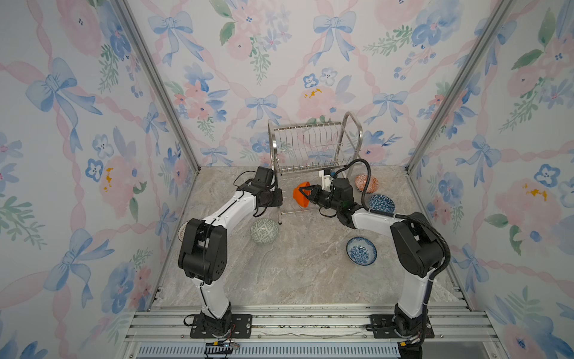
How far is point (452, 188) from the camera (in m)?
0.943
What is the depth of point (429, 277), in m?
0.552
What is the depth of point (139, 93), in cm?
80.4
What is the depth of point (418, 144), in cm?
113.1
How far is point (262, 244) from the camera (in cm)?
94.5
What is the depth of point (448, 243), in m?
0.978
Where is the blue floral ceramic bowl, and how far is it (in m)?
(360, 251), 0.915 m
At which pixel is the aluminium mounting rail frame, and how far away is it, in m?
(275, 336), 0.743 m
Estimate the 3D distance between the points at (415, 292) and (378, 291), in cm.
27.3
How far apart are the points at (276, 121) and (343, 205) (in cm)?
53.5
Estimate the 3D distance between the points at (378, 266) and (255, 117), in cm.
83.1
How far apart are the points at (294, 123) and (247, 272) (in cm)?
68.6
